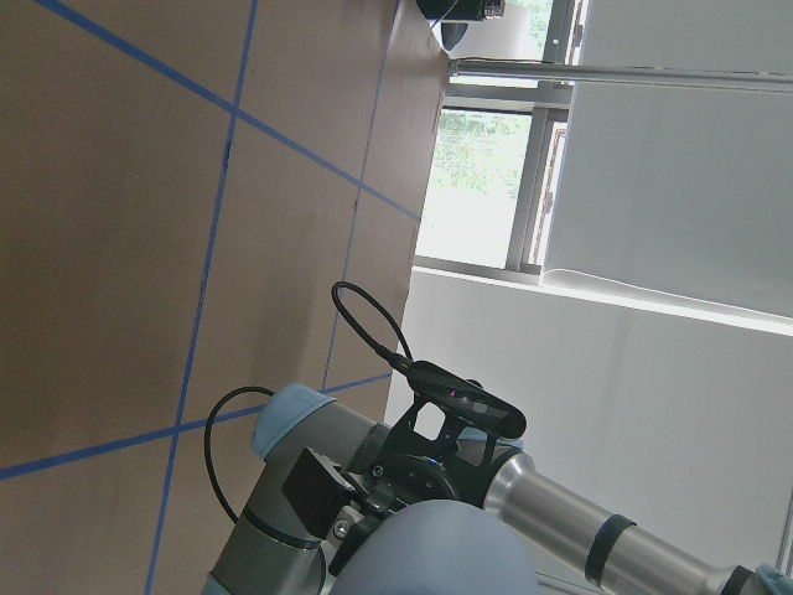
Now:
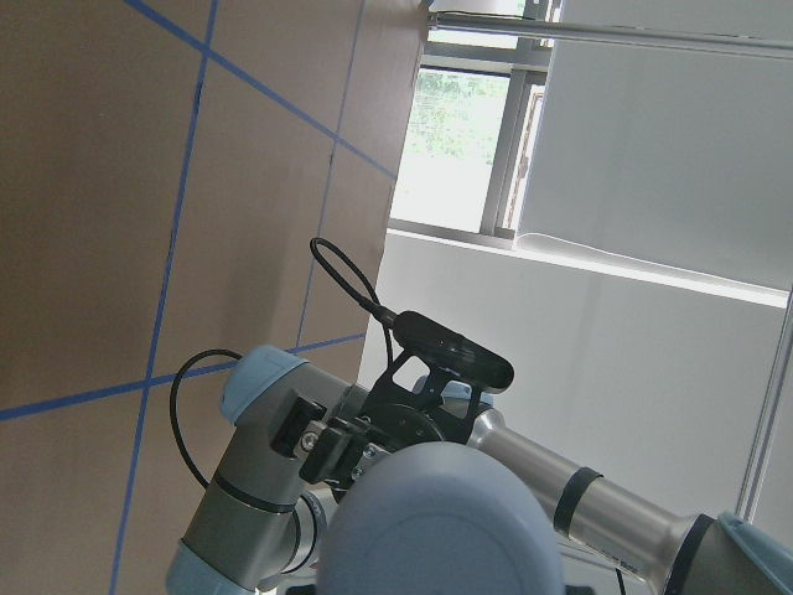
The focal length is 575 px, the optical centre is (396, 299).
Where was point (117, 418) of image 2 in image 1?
[148, 464]
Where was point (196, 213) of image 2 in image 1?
[225, 263]
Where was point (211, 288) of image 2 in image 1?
[239, 334]
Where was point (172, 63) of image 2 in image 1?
[203, 124]
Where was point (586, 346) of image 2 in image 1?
[617, 382]
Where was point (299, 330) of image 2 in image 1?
[326, 367]
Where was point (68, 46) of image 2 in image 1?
[107, 114]
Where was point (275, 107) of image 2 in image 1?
[301, 158]
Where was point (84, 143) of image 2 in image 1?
[121, 202]
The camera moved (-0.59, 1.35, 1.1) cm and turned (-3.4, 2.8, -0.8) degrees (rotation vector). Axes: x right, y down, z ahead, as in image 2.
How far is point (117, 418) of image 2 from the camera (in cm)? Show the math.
In image 1: (148, 464)
Lens distortion: small
Corrected for the turn = (148, 464) rotated by (3.4, -2.8, 0.8) degrees = (116, 427)
Disparity in y = 427 − 418 = 9 px, too small to triangulate
Estimated depth ≈ 65.7 cm
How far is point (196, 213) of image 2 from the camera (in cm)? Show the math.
In image 1: (225, 263)
Lens distortion: small
Corrected for the turn = (225, 263) rotated by (3.4, -2.8, 0.8) degrees = (194, 225)
Disparity in y = 225 − 213 = 12 px
Pixels from centre = 225 − 299 = -74 px
Depth = (focal length × move down − pixels from centre × move ahead) ÷ disparity = (575 × 1.35 − (-74) × 1.1) ÷ 12 = (776.25 − (-81.4)) ÷ 12 = 857.65 ÷ 12 = 71.5 cm
